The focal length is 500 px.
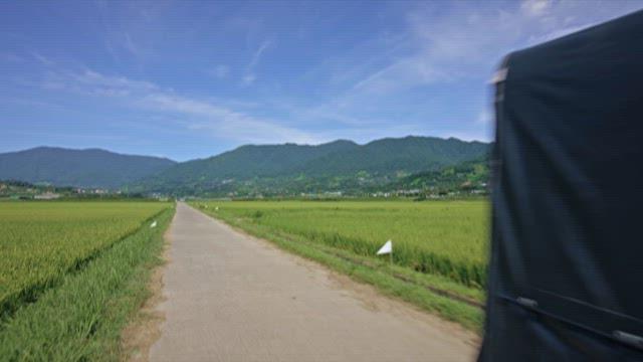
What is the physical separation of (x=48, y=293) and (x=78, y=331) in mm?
2788

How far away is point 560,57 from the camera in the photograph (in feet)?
8.16

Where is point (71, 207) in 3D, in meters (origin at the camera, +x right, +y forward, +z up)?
(-33.01, 65.94, -3.52)

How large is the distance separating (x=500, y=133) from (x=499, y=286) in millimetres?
860

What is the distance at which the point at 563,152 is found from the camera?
7.75ft

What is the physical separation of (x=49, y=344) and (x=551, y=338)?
5035 mm

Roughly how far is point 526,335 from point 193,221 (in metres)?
36.1

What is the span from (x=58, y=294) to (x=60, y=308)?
1135 mm

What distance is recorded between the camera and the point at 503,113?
283 centimetres

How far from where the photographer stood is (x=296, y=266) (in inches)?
492

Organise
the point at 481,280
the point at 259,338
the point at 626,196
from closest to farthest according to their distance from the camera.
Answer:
the point at 626,196, the point at 259,338, the point at 481,280

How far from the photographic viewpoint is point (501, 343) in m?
2.73

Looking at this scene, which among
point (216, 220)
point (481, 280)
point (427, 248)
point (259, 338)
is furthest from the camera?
point (216, 220)

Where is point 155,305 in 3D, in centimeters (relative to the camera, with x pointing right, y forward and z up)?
(-263, 788, -196)

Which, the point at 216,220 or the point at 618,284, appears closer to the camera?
the point at 618,284

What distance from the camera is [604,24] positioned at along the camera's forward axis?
7.63 ft

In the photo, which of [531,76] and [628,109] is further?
[531,76]

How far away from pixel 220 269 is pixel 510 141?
10107 mm

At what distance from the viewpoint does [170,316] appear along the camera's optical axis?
7.11 metres

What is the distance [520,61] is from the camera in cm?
276

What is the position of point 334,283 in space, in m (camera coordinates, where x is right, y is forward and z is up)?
(0.25, 10.01, -2.05)

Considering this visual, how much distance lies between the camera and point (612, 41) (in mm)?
2223

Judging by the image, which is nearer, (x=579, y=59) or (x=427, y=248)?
(x=579, y=59)
